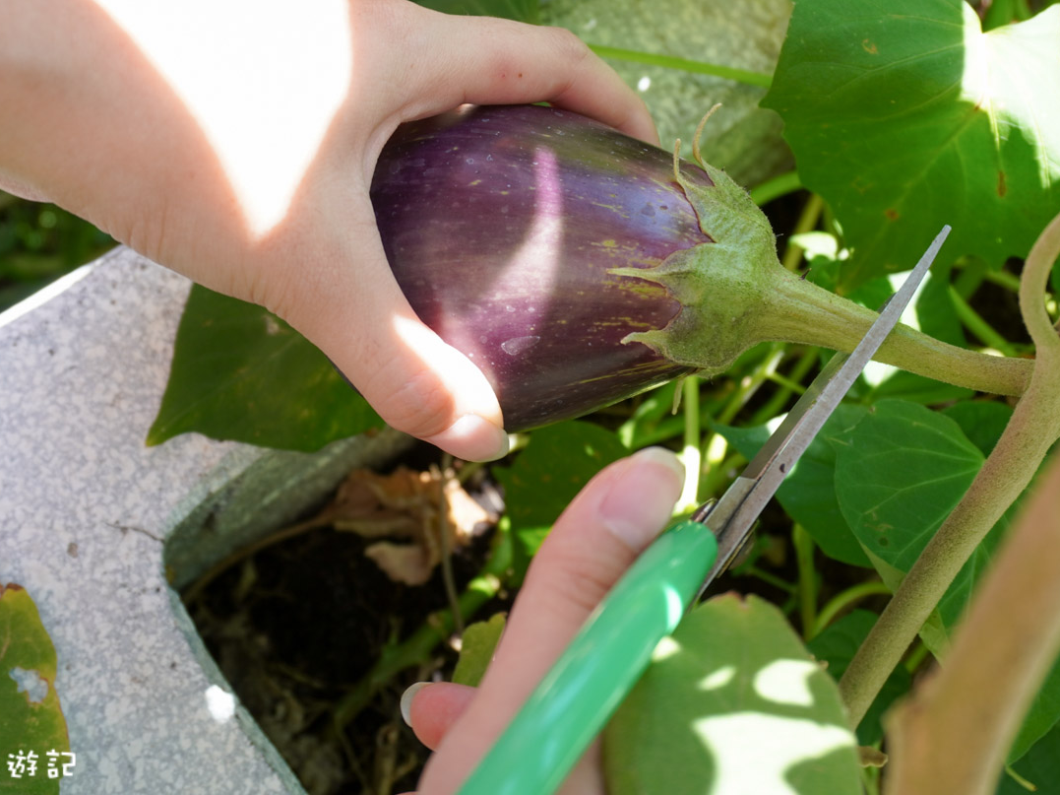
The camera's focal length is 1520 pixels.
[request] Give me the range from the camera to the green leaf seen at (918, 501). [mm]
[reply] 382 mm.
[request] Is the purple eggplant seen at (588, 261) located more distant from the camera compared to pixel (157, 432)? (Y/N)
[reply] N.
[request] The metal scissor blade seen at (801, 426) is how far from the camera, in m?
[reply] 0.344 m.
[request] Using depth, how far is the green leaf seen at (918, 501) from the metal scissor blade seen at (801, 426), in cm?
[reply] 5.7 cm.
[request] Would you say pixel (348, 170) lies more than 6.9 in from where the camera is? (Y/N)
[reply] Y.
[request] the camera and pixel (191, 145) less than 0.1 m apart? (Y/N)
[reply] N.
